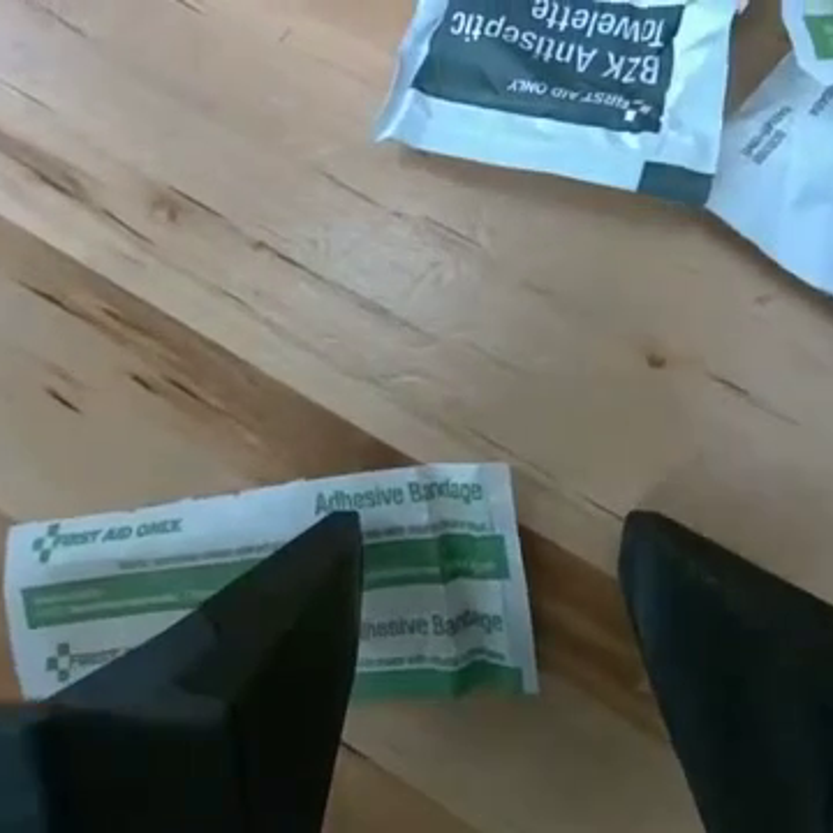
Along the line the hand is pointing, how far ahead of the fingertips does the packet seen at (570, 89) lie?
Depth-wise, along the approach, the packet seen at (570, 89) lies in front of the fingers by 9 millimetres.
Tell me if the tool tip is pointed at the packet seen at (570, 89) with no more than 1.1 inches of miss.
No
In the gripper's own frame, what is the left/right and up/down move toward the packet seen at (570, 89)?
To line the gripper up with the packet seen at (570, 89) in its own frame, it should move 6 millimetres right and 63 millimetres up.
